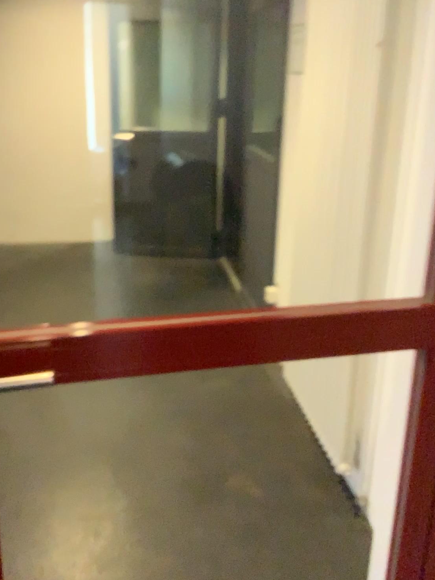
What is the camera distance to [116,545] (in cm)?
216

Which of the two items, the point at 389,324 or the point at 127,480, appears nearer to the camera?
the point at 389,324

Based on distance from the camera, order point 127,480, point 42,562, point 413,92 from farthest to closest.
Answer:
point 127,480, point 42,562, point 413,92

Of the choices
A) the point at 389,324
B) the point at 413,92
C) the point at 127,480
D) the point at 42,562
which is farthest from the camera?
the point at 127,480

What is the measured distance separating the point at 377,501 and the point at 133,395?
59.0 inches

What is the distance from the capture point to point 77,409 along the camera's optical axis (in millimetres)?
2989

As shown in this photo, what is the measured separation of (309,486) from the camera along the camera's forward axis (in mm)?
2504

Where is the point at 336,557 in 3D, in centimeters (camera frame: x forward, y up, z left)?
(216, -88, -39)

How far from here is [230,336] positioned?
1169 mm

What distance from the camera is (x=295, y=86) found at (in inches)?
93.8

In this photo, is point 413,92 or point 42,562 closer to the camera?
point 413,92

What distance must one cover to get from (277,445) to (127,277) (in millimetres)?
2415

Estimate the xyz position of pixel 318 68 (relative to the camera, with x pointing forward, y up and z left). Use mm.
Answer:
(2257, 791, -362)

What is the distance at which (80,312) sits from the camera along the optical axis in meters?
4.01

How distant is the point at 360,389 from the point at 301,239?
599 mm

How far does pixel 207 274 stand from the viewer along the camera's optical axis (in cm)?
487

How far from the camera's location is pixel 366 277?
7.11 ft

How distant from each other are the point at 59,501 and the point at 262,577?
0.79 metres

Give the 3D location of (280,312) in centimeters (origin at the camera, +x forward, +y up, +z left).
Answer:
(118, -4, -12)

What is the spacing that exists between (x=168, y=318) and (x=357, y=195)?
51.6 inches

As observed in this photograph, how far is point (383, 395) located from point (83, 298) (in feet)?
8.89

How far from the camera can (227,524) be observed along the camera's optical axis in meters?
2.28

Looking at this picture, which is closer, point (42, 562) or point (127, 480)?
point (42, 562)
